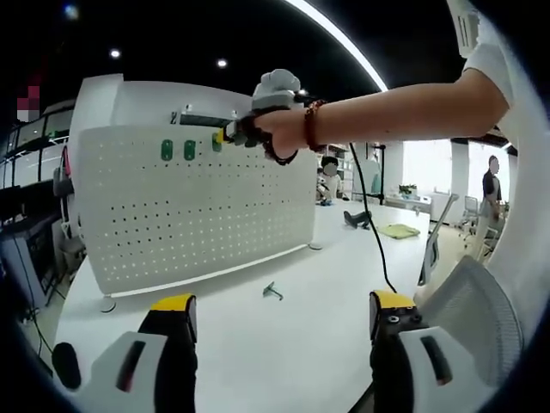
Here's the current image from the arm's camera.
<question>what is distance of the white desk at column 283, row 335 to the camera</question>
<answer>25.9 centimetres, roughly.</answer>
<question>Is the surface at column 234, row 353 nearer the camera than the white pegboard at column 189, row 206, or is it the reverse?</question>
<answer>It's the surface at column 234, row 353.</answer>
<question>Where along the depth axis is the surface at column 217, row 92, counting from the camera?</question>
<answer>That's 250.9 centimetres.</answer>
